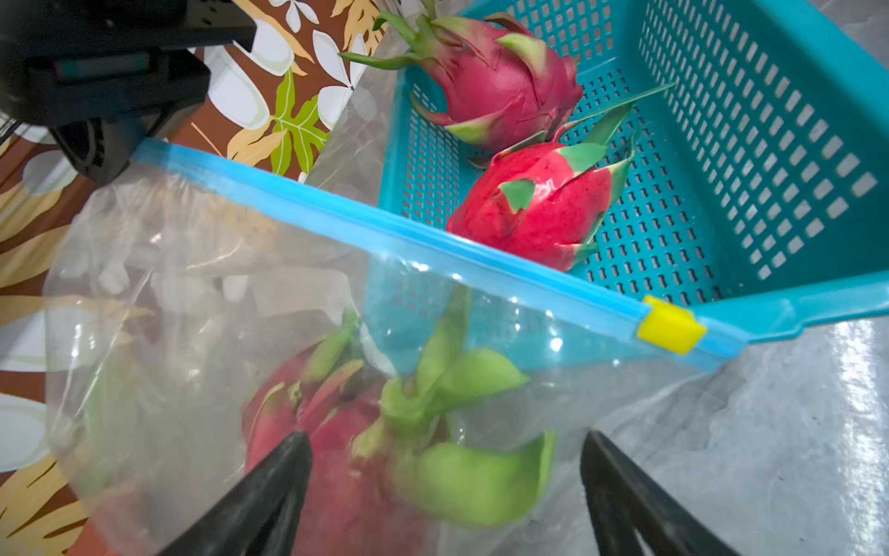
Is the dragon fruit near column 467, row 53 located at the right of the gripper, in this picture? Yes.
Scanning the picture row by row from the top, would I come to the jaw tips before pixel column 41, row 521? Yes.
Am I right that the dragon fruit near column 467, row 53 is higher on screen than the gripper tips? Yes.
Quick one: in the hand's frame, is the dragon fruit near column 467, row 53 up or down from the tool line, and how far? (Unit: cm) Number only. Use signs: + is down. -12.8
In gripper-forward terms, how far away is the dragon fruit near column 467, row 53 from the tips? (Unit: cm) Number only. 26.3
